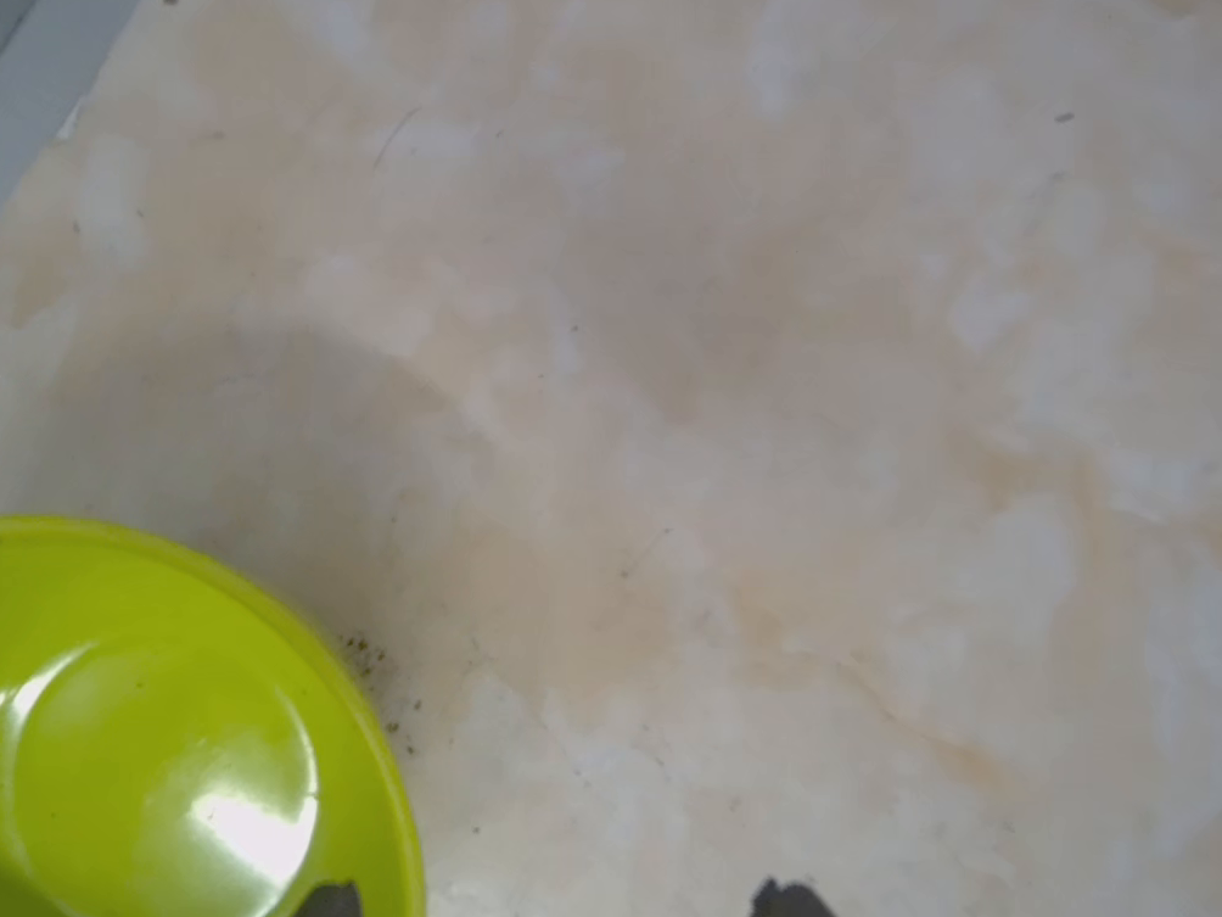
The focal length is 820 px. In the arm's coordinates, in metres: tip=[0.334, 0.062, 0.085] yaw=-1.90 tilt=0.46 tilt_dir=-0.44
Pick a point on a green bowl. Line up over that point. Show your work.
Green bowl: pixel (26, 775)
Going straight down, the gripper lands at: (518, 698)
Error right in the picture ≈ -0.100 m
Error up in the picture ≈ -0.012 m
Picture right, in the arm's axes = (cos(yaw), sin(yaw)) = (cos(-1.90), sin(-1.90)) = (-0.323, -0.946)
Picture up, in the arm's axes = (-sin(yaw), cos(yaw)) = (0.946, -0.323)
Move = error right × picture right + error up × picture up = -0.100 × (-0.323, -0.946) + (-0.012) × (0.946, -0.323) = (0.021, 0.098) m
Target = tip + move = (0.334, 0.062) + (0.021, 0.098) = (0.355, 0.160) m
Length of the move = √(0.021² + 0.098²) = 0.100 m
Lined up already (within 0.02 m)? 0.100 ≥ 0.02, so no
